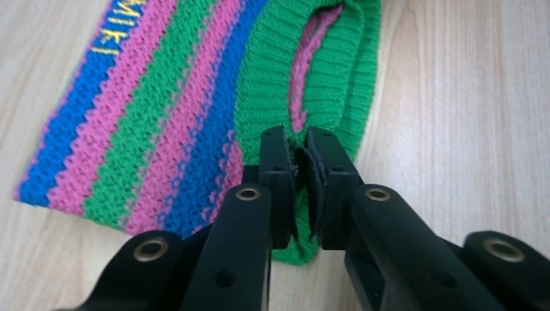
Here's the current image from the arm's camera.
Pixel column 238, row 90 is more remote from the camera than pixel column 165, row 224 by 2.2 centimeters.
In camera coordinates, pixel column 481, row 33 has a depth of 12.7 centimeters.
The distance from the camera to pixel column 235, row 30 is 12.8 centimeters.
